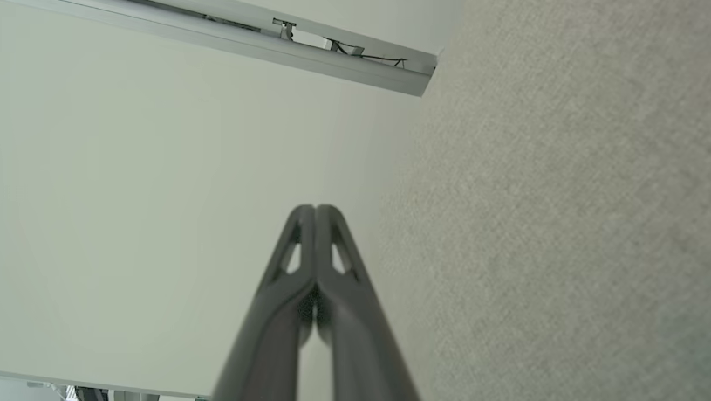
How far is pixel [66, 286] from where the picture was taken? Measure in cm. Just the number.
88.6
Tell me the distance between the camera and pixel [174, 81]. Measure in cm. Just the number.
66.1
Can you tell how far pixel [447, 4] is from the camera? Measure in cm. Just the number.
63.7
